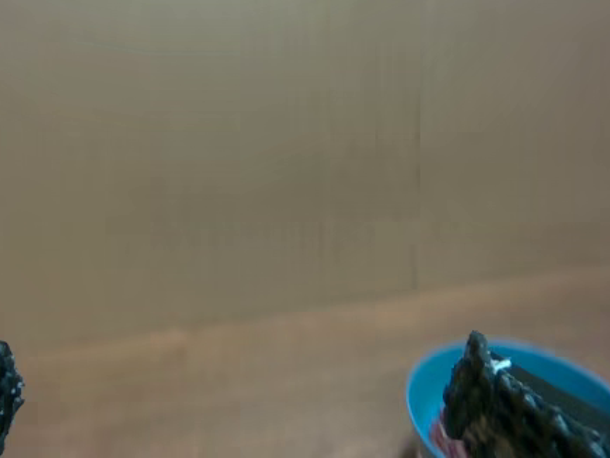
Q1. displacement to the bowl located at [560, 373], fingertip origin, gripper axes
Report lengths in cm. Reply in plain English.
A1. Getting the fingertips onto the bowl requires moving 28.7 cm right, 24.3 cm down and 23.1 cm forward.

